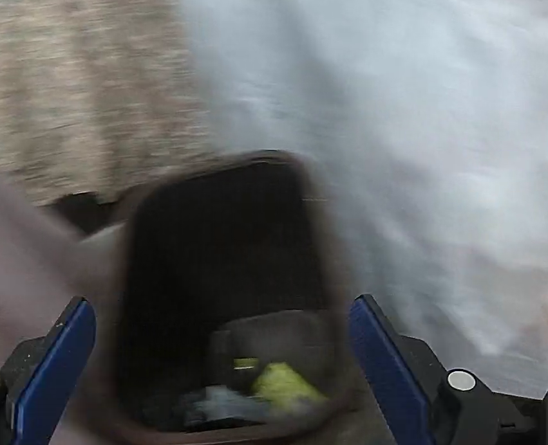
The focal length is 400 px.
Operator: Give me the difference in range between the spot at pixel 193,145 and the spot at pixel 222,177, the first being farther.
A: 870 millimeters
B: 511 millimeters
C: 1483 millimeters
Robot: B
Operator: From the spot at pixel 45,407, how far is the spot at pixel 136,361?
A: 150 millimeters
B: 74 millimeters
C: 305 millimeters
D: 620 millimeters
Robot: C
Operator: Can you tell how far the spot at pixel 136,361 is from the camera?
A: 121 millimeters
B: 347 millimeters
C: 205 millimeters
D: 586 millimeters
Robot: B
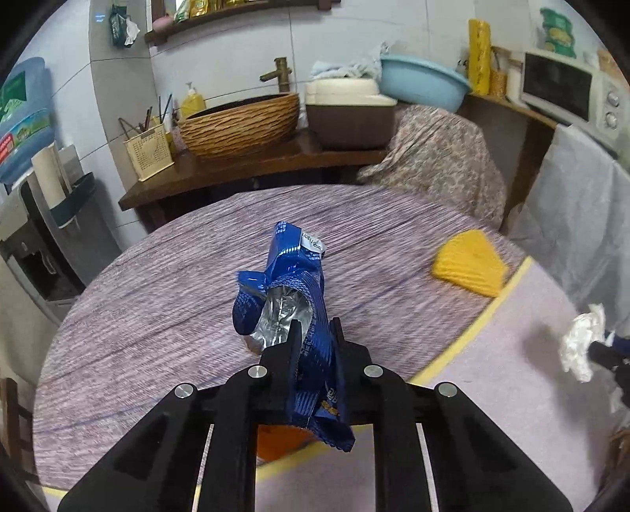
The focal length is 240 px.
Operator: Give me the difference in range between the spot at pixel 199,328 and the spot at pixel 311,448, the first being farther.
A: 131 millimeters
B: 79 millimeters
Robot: B
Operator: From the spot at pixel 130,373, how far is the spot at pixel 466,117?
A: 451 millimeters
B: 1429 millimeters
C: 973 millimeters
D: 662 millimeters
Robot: B
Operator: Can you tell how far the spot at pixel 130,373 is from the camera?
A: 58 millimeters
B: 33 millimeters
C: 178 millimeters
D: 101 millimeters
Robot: C
